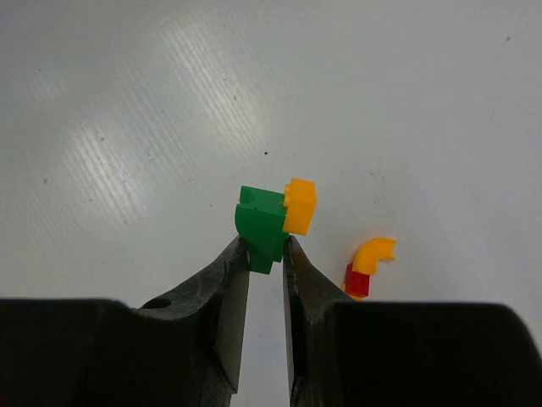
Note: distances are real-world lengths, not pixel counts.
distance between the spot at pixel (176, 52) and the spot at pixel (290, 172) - 0.125 meters
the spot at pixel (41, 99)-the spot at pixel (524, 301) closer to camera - The spot at pixel (41, 99)
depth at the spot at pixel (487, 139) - 0.286 meters
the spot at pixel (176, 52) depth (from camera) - 0.249 meters
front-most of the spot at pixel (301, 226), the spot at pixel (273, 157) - The spot at pixel (301, 226)
